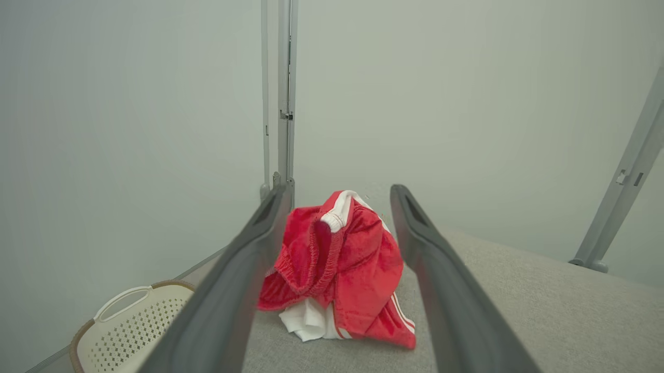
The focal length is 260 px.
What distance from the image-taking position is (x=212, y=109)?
66.9 cm

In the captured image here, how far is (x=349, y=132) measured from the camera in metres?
0.871

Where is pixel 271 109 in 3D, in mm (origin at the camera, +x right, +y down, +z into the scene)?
(-207, -243, 876)

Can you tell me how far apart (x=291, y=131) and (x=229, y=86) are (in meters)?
0.317

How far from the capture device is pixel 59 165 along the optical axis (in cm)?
41.8

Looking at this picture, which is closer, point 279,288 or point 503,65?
point 279,288

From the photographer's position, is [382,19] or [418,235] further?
[382,19]

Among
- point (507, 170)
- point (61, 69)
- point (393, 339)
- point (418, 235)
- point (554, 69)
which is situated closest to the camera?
point (418, 235)

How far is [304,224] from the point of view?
0.332 m

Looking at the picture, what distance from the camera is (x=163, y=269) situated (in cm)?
65.2

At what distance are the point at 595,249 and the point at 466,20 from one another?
0.697 meters

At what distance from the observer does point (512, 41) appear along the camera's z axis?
60.5cm

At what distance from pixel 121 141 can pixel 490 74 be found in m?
0.868

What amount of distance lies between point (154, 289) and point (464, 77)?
0.945m

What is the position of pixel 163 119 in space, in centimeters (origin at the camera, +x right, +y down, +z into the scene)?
(-37.7, -13.3, 56.2)

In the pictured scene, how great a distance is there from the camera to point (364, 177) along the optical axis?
0.895 meters

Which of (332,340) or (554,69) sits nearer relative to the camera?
(332,340)

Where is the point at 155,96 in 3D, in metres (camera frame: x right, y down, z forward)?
(-0.375, -0.178, 0.534)

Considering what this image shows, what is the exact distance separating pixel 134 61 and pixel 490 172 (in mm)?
891

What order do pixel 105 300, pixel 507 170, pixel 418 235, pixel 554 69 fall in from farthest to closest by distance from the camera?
1. pixel 507 170
2. pixel 554 69
3. pixel 105 300
4. pixel 418 235

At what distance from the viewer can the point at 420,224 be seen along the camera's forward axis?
85mm

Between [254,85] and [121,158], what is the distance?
1.360 ft

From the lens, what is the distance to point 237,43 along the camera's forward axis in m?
0.685
